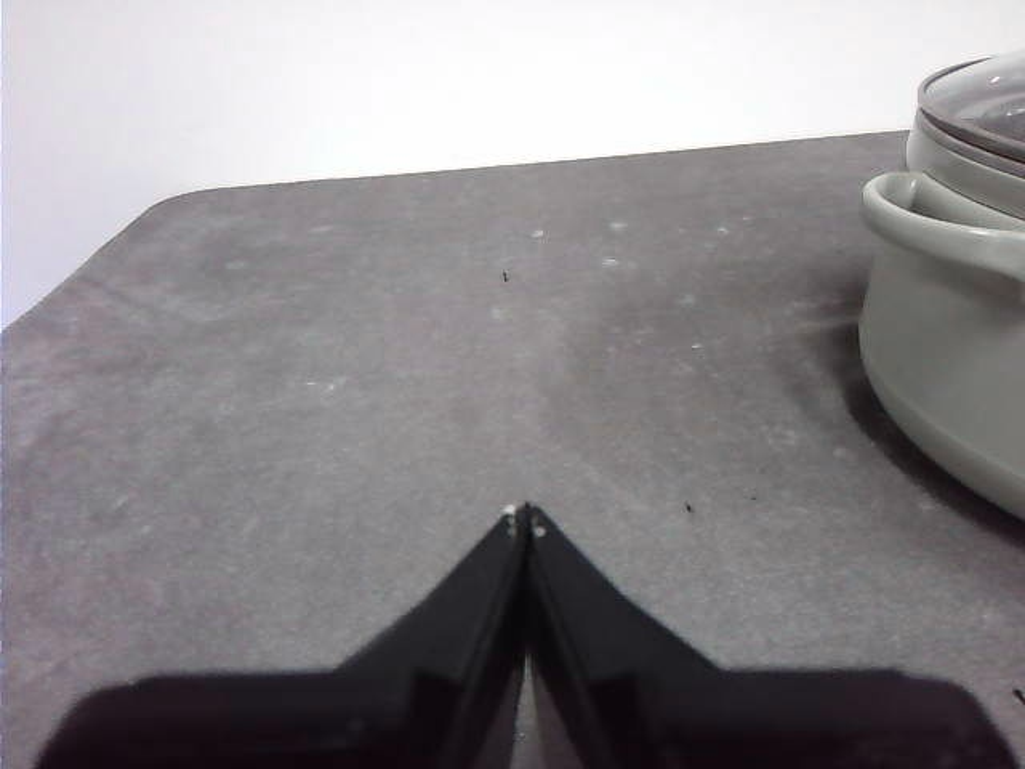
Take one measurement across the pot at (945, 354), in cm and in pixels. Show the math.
Actual size ≈ 17.5 cm
Opposite edges: (941, 71), (941, 467)
Size in the image = 467 - 71 = 396 px
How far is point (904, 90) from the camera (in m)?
0.751
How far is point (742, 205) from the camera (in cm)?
60.7
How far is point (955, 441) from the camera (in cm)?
27.5
